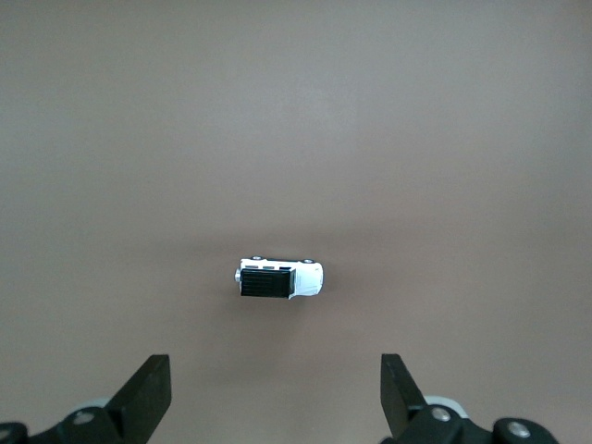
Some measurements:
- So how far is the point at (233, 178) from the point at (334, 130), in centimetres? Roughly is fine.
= 17
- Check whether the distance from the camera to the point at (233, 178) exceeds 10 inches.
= yes
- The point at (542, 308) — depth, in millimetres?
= 593
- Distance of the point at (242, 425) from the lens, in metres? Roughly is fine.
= 0.61
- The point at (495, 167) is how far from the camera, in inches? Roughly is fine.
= 22
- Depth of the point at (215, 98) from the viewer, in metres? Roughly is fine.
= 0.53
